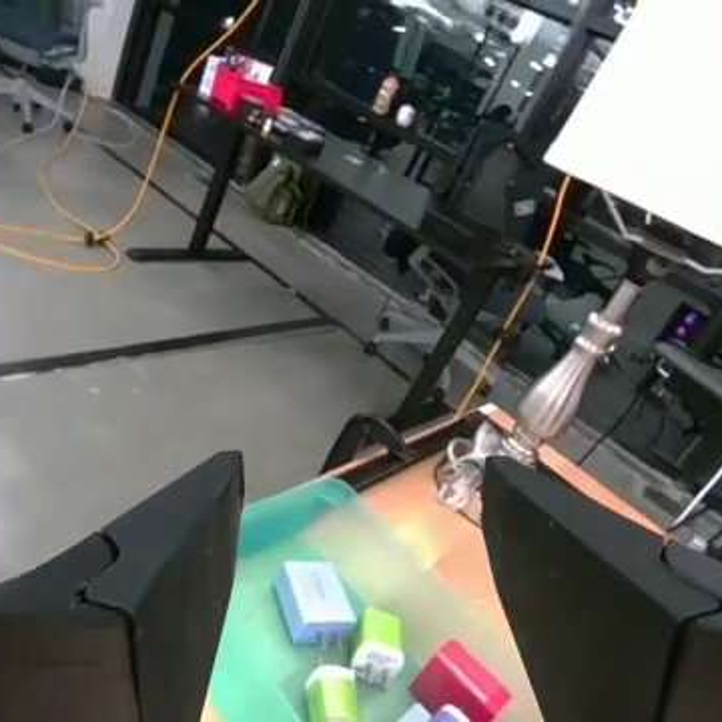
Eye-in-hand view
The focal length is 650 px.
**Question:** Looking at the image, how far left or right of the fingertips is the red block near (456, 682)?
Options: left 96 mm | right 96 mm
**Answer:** right 96 mm

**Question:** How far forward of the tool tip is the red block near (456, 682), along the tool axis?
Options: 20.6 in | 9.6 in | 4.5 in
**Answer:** 9.6 in

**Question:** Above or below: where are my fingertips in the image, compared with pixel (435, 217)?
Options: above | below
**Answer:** below

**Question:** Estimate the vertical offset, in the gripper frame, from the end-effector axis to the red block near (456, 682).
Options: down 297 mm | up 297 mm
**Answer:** down 297 mm

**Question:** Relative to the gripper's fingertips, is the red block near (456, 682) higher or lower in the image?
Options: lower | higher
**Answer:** lower

